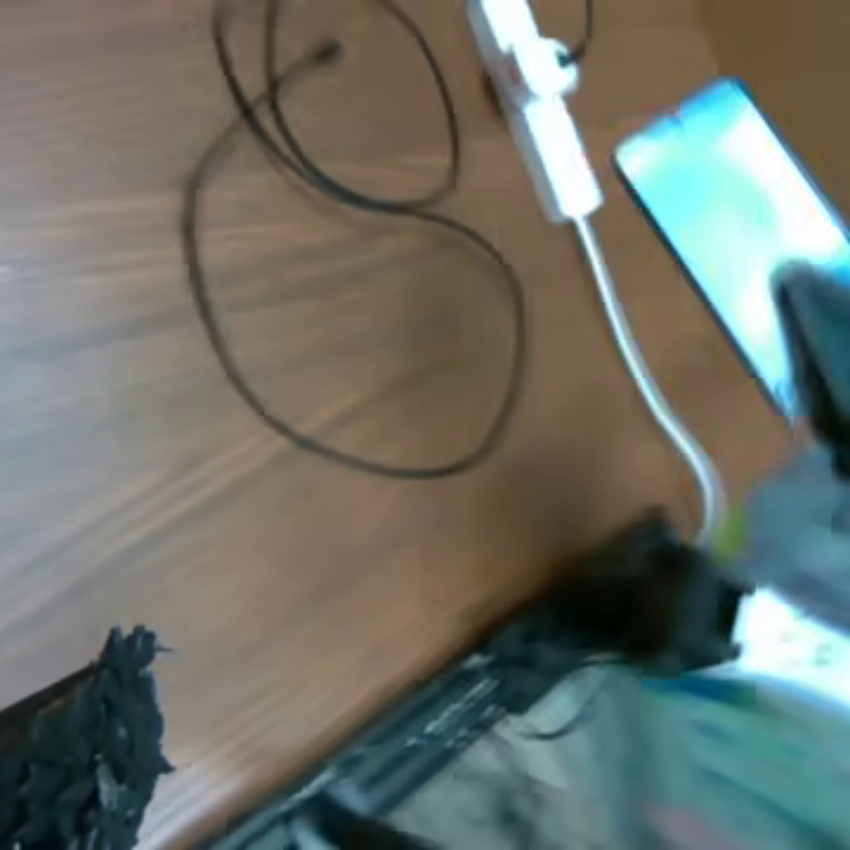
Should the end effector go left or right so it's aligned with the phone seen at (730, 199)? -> Right.
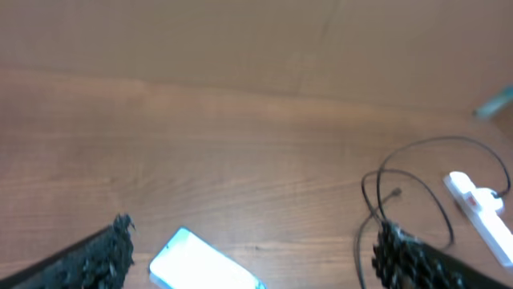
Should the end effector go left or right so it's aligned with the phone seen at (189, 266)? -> Left.
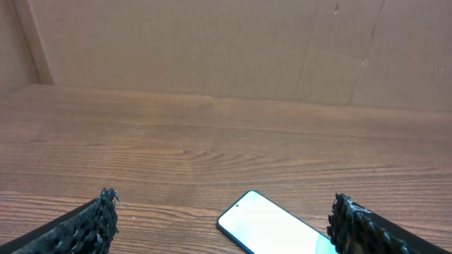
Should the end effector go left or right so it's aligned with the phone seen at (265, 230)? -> Right.
